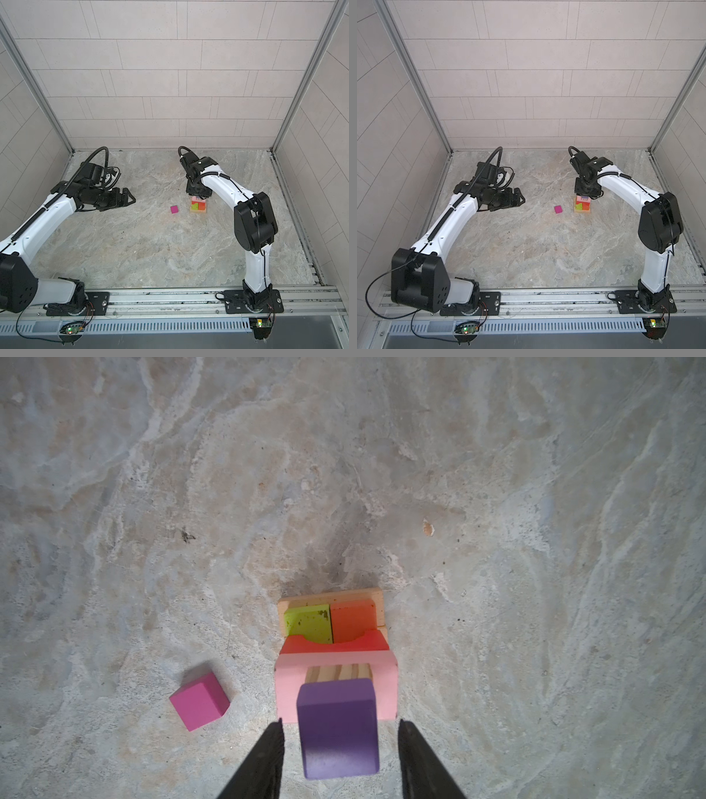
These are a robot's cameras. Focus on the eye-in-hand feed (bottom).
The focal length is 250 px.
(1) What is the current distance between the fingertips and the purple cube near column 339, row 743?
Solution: 0.2 cm from the fingertips.
